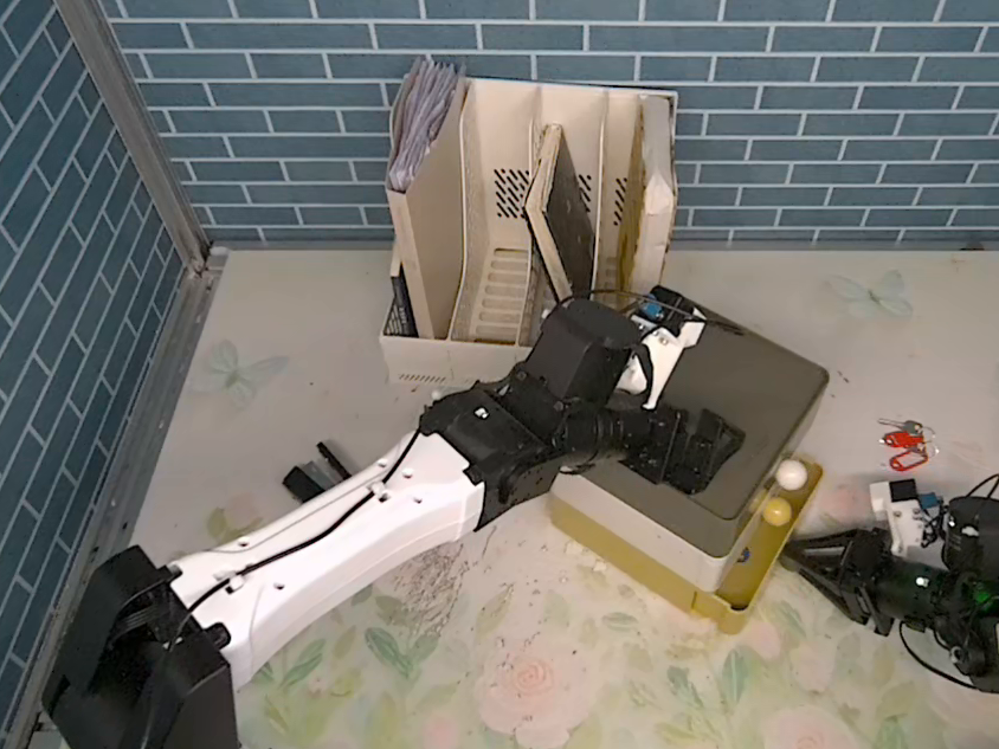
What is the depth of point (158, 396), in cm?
111.7
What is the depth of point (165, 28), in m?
1.004
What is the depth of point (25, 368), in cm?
89.1
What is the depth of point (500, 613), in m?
0.900
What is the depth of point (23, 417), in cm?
89.0
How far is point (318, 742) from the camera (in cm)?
82.5
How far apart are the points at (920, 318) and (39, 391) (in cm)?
105.5
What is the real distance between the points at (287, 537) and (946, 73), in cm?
94.0
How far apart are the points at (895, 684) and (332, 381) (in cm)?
72.1
